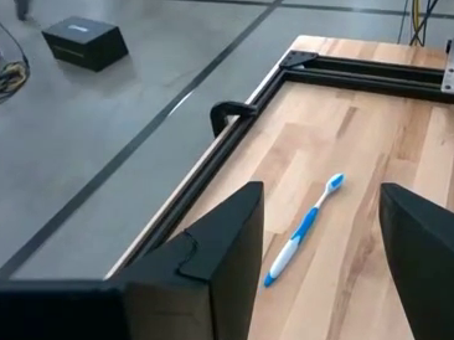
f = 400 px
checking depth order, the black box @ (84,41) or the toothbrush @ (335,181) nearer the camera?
The toothbrush, it seems.
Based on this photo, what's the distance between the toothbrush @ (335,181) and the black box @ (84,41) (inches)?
My estimate is 99.3 in.
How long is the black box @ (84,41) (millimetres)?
It comes to about 608 mm.
